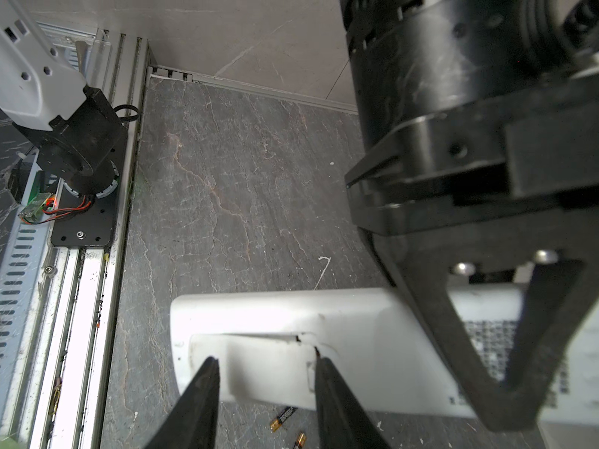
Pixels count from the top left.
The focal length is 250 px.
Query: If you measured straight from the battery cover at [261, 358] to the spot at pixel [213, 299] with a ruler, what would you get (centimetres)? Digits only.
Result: 3.5
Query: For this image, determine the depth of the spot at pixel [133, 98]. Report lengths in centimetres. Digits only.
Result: 42.7
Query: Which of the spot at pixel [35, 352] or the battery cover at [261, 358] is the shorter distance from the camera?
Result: battery cover at [261, 358]
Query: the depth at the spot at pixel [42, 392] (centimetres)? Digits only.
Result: 24.6
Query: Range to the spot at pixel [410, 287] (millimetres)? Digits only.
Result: 87
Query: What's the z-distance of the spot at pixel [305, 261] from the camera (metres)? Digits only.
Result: 0.444
